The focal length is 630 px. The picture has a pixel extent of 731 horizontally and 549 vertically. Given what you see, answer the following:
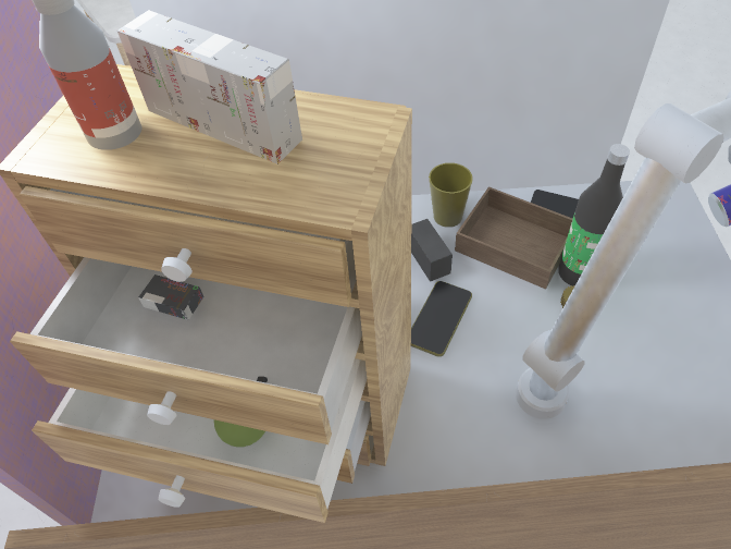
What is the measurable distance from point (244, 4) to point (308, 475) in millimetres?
1020

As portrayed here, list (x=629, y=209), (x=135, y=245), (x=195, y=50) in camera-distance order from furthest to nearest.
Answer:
(x=629, y=209)
(x=135, y=245)
(x=195, y=50)

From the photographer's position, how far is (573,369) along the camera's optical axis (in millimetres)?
903

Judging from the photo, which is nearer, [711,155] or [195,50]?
[195,50]

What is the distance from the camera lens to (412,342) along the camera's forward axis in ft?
3.591

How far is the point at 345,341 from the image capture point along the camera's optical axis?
65.1cm

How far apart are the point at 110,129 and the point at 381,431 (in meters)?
0.511

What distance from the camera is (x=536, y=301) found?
1143 mm

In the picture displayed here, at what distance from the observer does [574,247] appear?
3.578 ft

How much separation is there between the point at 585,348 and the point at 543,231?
272 mm

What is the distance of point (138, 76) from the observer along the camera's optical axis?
631mm

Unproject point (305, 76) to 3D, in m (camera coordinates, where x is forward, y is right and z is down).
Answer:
(1.486, -0.140, -0.461)

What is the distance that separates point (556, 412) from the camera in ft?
3.232

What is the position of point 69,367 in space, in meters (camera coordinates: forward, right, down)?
(0.663, -0.300, 0.094)

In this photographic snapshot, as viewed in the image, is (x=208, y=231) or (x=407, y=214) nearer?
(x=208, y=231)

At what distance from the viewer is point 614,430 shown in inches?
38.62

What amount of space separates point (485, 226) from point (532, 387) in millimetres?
392

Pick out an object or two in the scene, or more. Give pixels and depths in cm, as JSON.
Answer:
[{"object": "box", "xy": [214, 85], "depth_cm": 57.3}, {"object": "bin", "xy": [515, 236], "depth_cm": 123.7}, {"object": "phone", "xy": [440, 318], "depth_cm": 112.2}]
